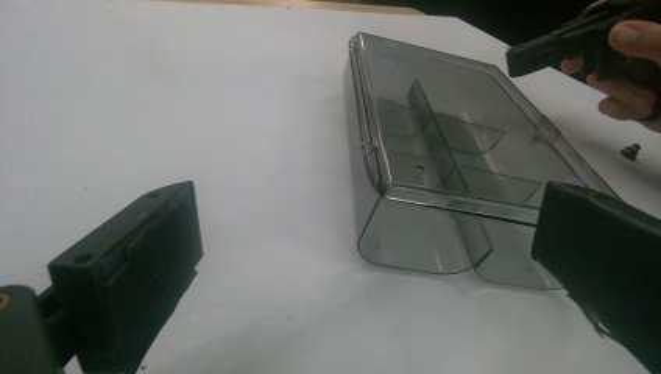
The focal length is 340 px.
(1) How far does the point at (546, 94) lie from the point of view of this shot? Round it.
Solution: Depth: 46 centimeters.
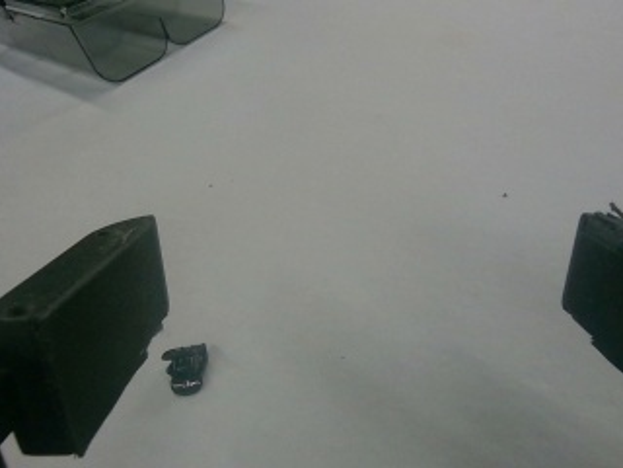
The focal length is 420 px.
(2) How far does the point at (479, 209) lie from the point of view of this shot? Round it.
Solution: Depth: 16 centimeters.
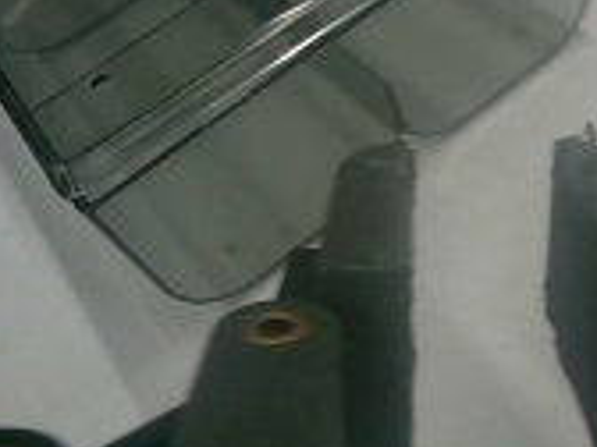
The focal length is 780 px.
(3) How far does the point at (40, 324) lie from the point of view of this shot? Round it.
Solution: Depth: 18 centimeters.
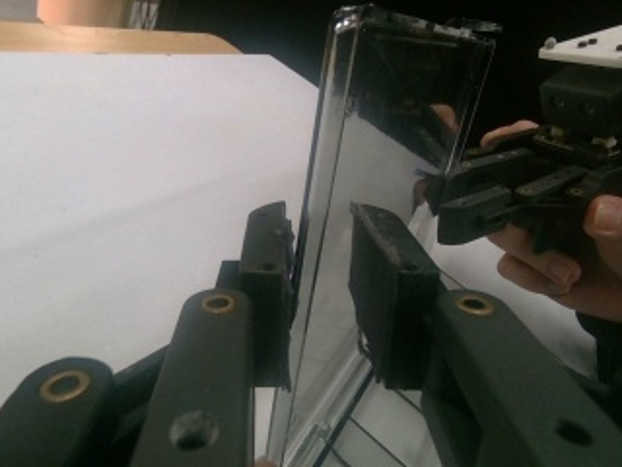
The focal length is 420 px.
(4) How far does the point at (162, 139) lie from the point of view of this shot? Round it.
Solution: Depth: 32 centimeters.
